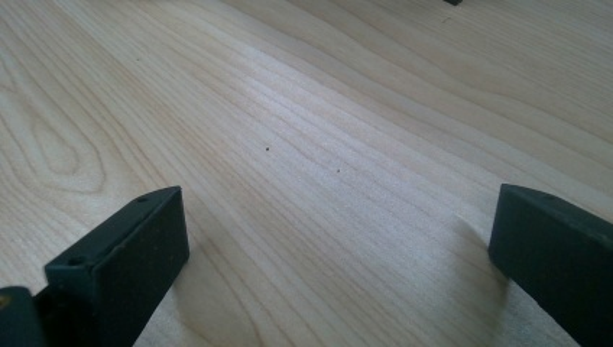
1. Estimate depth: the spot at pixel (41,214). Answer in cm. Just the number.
11.8
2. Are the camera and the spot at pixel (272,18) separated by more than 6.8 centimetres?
Yes
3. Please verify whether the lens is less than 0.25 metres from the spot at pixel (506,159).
Yes
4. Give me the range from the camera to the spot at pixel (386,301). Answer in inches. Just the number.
4.0
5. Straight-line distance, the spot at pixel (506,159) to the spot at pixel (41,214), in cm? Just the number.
18.2
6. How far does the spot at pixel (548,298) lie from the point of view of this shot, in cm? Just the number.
7.3
